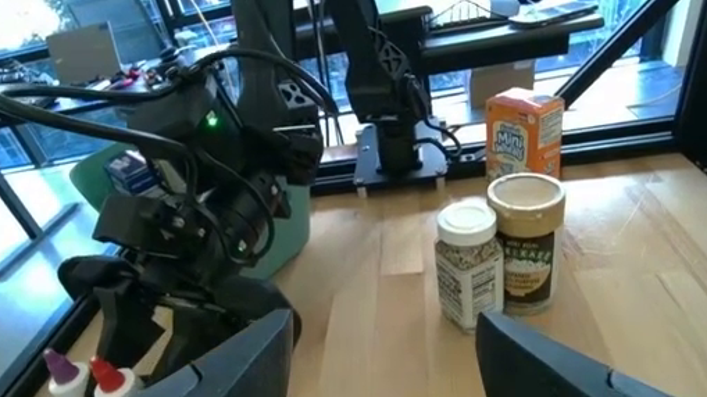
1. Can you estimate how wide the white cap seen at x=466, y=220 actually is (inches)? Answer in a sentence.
To grasp the white cap seen at x=466, y=220, the gripper must open about 1.7in.
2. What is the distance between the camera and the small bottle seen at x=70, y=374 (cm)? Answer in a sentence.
The distance from the camera to the small bottle seen at x=70, y=374 is 29.7cm.
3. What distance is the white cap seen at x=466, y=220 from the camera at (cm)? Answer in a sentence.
The z-distance from the camera to the white cap seen at x=466, y=220 is 34.6cm.
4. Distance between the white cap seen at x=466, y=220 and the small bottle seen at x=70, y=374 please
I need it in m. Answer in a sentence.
A string stretched from the white cap seen at x=466, y=220 to the small bottle seen at x=70, y=374 would measure 0.300m.
